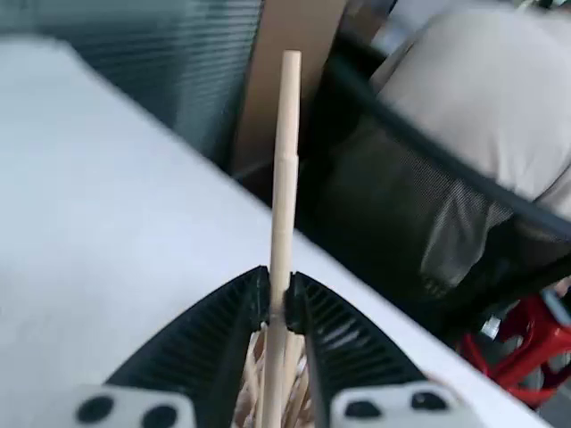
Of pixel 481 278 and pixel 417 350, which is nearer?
pixel 417 350

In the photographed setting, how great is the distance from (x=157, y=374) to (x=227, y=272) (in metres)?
0.40

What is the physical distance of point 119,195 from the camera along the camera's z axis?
1.663 feet

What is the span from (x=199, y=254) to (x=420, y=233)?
15.86 inches

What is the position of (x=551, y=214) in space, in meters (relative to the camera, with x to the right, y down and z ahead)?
(0.310, 0.000, 0.486)

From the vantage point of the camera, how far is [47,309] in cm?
37.6

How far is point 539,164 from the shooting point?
2.348 feet

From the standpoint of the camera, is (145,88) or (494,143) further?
(145,88)

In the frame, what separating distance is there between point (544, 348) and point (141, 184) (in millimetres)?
1225

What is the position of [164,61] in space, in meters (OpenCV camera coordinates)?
(-0.334, -0.394, 1.038)

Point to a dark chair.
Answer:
(401,232)

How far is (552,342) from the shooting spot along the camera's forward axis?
1171 mm

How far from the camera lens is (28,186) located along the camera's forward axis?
1.538ft

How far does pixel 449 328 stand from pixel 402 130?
1.537 ft

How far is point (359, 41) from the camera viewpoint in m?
1.57

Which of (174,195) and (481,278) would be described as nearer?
(174,195)

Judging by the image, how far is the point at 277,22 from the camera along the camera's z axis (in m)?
1.16

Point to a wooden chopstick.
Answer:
[284,160]

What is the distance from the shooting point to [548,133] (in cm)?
70.0
